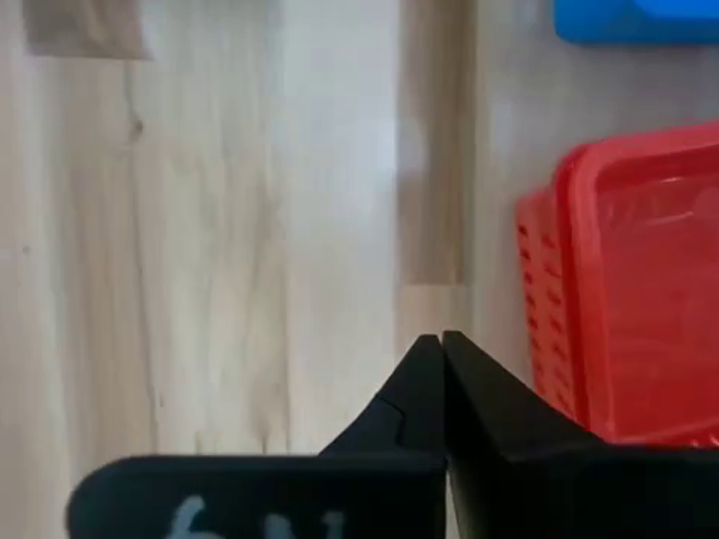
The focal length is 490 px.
Question: I'd like to know the distance between the point at column 47, row 463 and the point at column 159, row 512. Use millimeters. Digits only.
Answer: 215

Question: Distance of the point at column 47, row 463 from the lens (millimeters)? Digits only.
Answer: 207

Question: Please identify which of the point at column 159, row 512 and the point at column 408, row 240 is nearest the camera.
Answer: point at column 159, row 512

Question: the depth at the point at column 432, row 141 (millimeters)? Digits only.
Answer: 204

Question: How far back from the lens is the point at column 695, row 232 (millimeters)? Digits only.
Answer: 181

